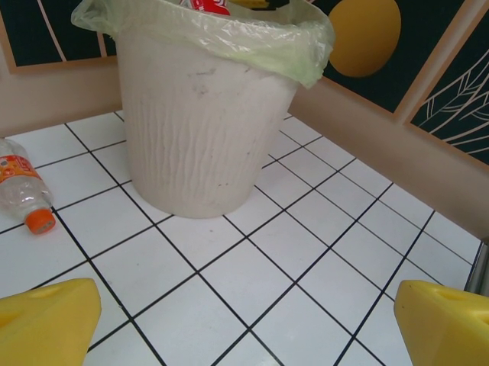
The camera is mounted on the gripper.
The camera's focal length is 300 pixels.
The left/right displacement of the orange-capped bottle at x=27, y=194 relative to the tool tip is 28.4 centimeters to the left.
The forward offset of the orange-capped bottle at x=27, y=194 from the gripper's fingertips along the approach axis is 27.2 centimeters.
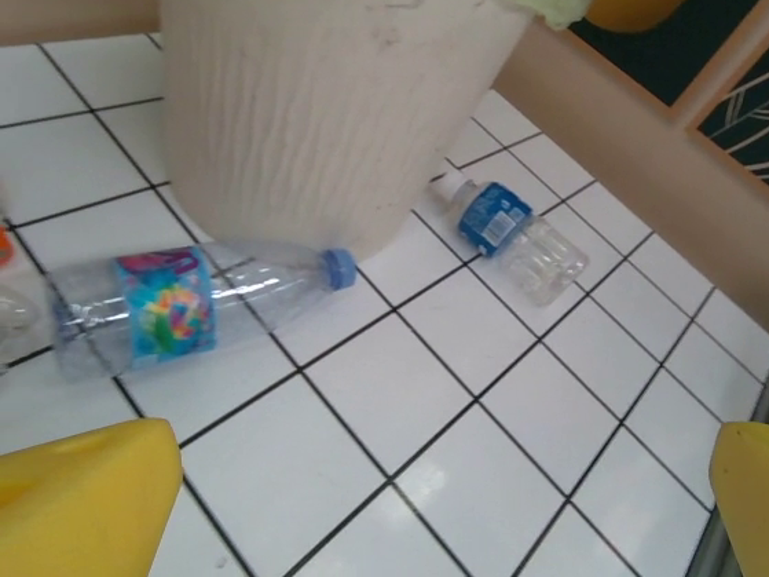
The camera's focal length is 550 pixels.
The left/right displacement of the big round cream-white bin at x=318, y=81 relative to the tool tip is 7.0 centimeters to the left.
The forward offset of the big round cream-white bin at x=318, y=81 from the gripper's fingertips along the approach axis is 24.9 centimeters.
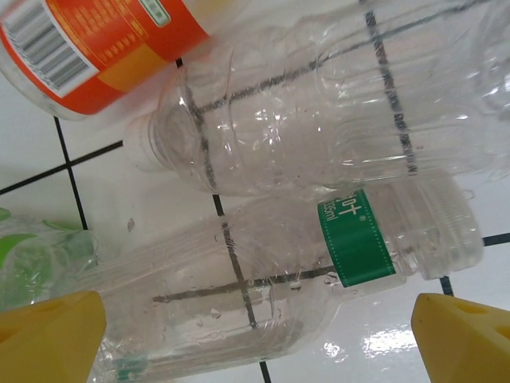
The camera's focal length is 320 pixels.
The left/right displacement of the barcode at x=44, y=44 relative to the tool tip is 8.9 centimeters to the left.
The forward offset of the barcode at x=44, y=44 from the gripper's fingertips along the approach axis is 7.4 centimeters.
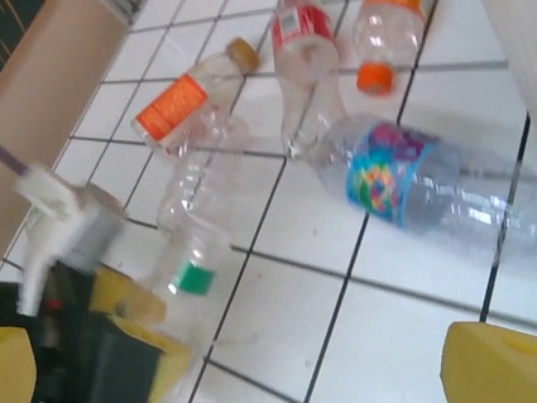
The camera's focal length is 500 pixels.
The left/right displacement of the blue-capped bottle at x=428, y=191 relative to the tool tip is 12.7 centimeters to the right.
The forward offset of the blue-capped bottle at x=428, y=191 from the gripper's fingertips along the approach axis is 21.1 centimeters.
